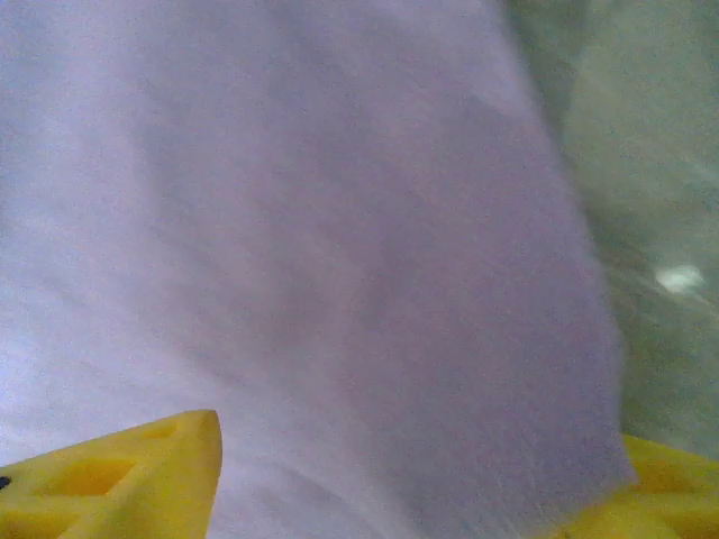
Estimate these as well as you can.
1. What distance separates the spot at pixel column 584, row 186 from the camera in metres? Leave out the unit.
0.070
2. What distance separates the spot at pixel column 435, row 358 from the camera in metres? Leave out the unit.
0.087
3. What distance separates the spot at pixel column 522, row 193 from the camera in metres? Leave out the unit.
0.071
